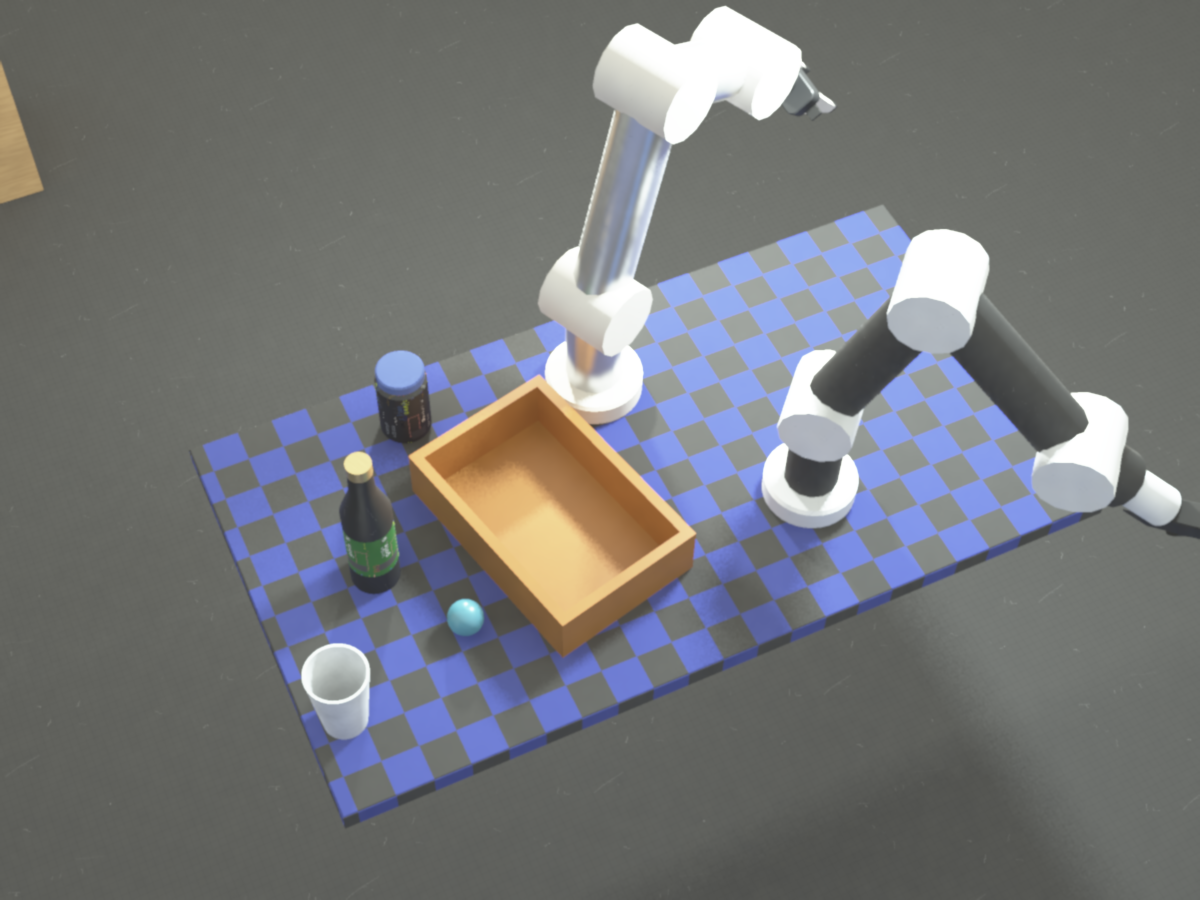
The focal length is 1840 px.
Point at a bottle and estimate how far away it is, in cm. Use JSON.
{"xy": [368, 529], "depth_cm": 208.2}
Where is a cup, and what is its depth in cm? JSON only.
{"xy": [337, 683], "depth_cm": 208.4}
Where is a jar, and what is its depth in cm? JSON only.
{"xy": [402, 397], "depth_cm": 224.2}
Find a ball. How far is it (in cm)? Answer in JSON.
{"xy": [465, 617], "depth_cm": 213.3}
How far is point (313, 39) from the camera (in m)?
3.674
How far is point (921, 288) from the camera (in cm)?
188.2
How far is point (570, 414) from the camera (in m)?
2.260
